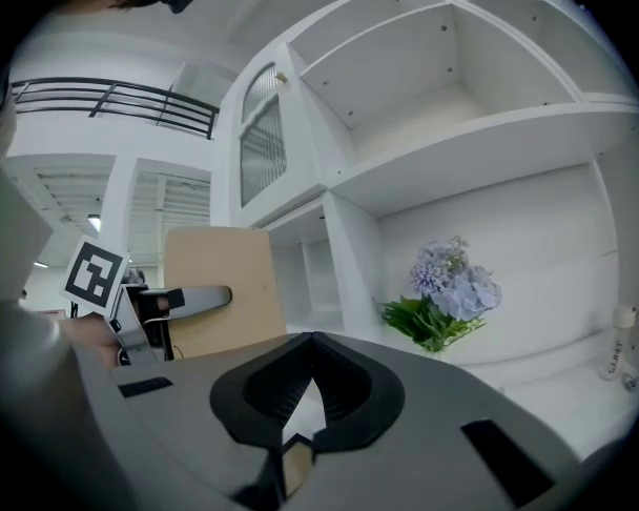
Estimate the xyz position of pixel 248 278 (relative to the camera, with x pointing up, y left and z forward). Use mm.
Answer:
(-32, 99, 209)

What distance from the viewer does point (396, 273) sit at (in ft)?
1.22

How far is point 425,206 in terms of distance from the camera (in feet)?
1.07

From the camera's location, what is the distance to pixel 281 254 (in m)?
0.47

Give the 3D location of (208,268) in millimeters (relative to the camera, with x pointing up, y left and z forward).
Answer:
(-17, 141, 178)

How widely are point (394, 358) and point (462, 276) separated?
172 mm

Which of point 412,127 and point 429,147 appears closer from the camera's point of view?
point 429,147

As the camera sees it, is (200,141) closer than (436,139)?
No

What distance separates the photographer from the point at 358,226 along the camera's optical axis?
0.906 ft

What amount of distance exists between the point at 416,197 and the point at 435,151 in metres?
0.15

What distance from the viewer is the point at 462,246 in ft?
0.53

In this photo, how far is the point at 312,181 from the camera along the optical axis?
211mm

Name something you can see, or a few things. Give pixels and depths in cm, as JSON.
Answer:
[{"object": "book", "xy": [220, 259], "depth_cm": 19.0}]

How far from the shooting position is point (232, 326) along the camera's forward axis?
0.18m

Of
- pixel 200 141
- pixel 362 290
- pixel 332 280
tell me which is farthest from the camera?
pixel 200 141

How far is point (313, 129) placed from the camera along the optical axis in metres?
0.22

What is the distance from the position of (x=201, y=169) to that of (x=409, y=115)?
181.1 centimetres

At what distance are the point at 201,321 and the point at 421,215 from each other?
1.496 ft
